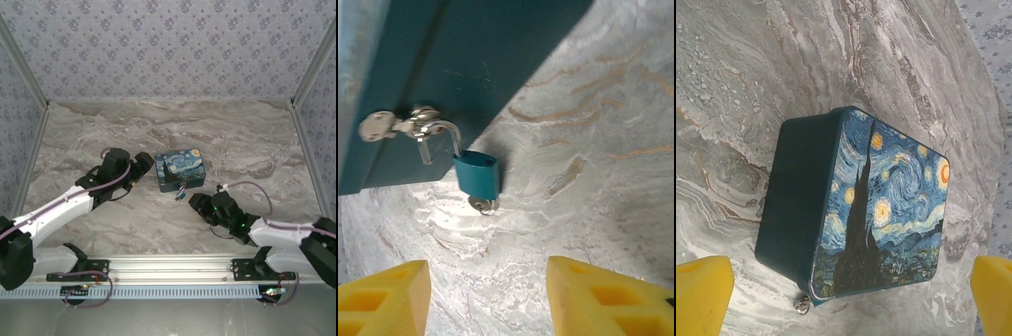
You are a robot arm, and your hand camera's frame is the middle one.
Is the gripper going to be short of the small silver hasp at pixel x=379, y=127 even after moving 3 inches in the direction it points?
no
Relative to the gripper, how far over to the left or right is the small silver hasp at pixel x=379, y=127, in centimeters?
Best guess: 4.7 centimeters left.
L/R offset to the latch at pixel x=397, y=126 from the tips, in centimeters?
Probably 4.1 centimeters left.
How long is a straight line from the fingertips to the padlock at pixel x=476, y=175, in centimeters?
Close to 5.8 centimeters.
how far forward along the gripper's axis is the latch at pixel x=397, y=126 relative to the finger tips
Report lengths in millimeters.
Around 51 millimeters to go.
